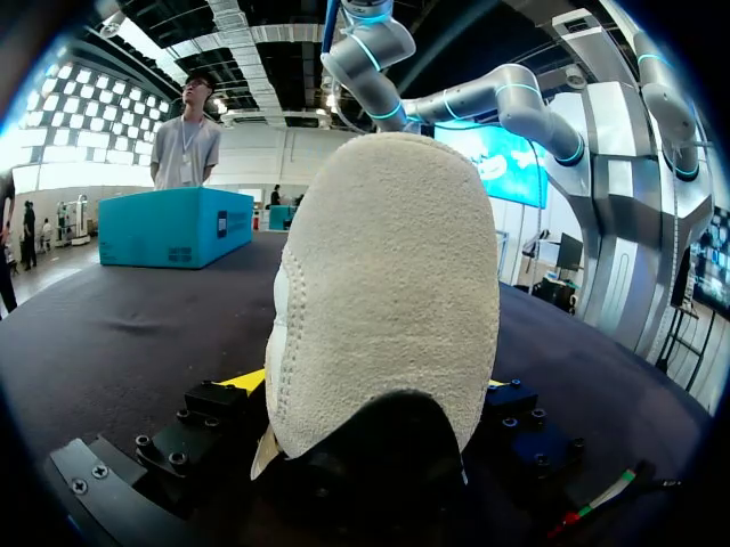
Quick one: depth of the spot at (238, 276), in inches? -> Around 13.3 inches.
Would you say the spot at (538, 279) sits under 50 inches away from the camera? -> No
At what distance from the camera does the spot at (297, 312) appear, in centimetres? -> The depth is 6.0 centimetres.
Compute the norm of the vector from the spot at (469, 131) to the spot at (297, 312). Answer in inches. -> approx 86.1 inches
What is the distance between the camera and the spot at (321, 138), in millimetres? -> Its depth is about 6021 millimetres.
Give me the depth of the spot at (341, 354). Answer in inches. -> Maybe 2.2 inches.
